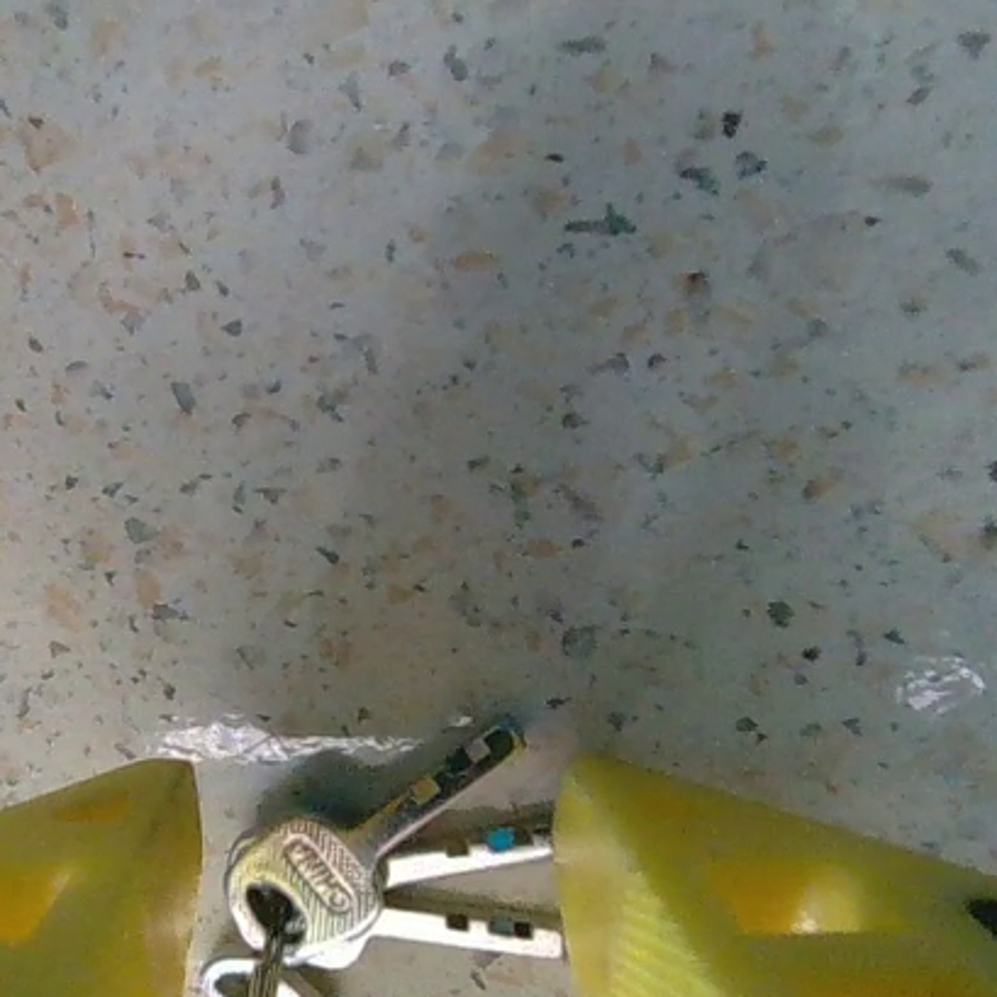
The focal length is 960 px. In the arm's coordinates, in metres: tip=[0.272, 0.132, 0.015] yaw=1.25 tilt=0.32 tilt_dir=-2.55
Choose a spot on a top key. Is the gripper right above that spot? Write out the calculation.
Top key: at (315, 878)
Going straight down, the gripper lands at: (393, 766)
Error right in the picture ≈ -0.007 m
Error up in the picture ≈ -0.010 m
Picture right, in the arm's axes = (cos(yaw), sin(yaw)) = (cos(1.25), sin(1.25)) = (0.315, 0.949)
Picture up, in the arm's axes = (-sin(yaw), cos(yaw)) = (-0.949, 0.315)
Move = error right × picture right + error up × picture up = -0.007 × (0.315, 0.949) + (-0.010) × (-0.949, 0.315) = (0.007, -0.010) m
New position = tip + move = (0.272, 0.132) + (0.007, -0.010) = (0.279, 0.122) m
Distance to move = √(0.007² + (-0.010)²) = 0.012 m
Lined up (within 0.02 m)? 0.012 < 0.02, so yes
